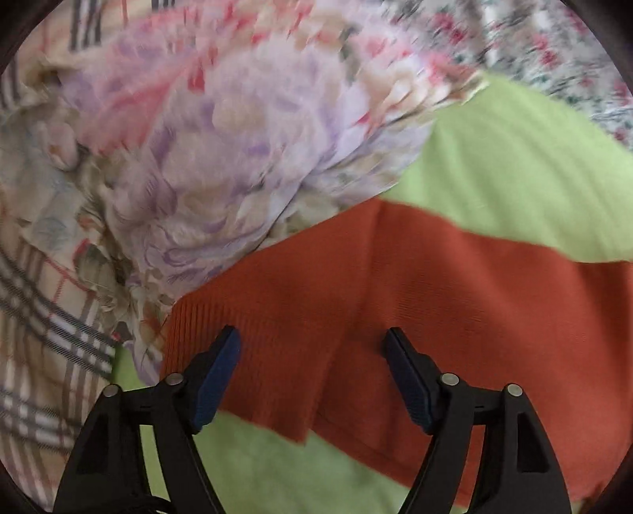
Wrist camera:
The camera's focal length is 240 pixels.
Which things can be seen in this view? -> There is a rust-orange knit, a light green cloth, floral fabrics, a plaid fabric and two black gripper fingers.
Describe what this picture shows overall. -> A close view from above shows several soft fabrics lying together, including a rust-orange knit, a plain light green cloth, floral prints and a beige plaid. Two black gripper fingers with dark blue pads reach in from the bottom edge, over the orange and green fabrics.
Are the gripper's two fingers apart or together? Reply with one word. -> Apart
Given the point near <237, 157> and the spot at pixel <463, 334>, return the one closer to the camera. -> spot at pixel <463, 334>
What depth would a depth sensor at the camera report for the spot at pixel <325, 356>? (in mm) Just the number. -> 123
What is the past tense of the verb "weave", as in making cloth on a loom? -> It is "wove".
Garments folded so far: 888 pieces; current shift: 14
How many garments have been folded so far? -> So far, 888 pieces have been folded.
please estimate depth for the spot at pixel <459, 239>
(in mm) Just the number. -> 142
